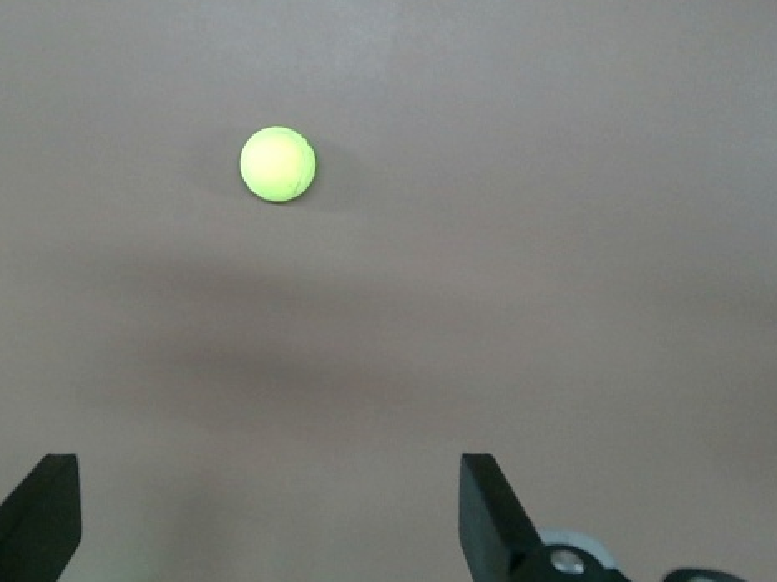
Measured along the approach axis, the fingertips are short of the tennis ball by 39.9 centimeters.
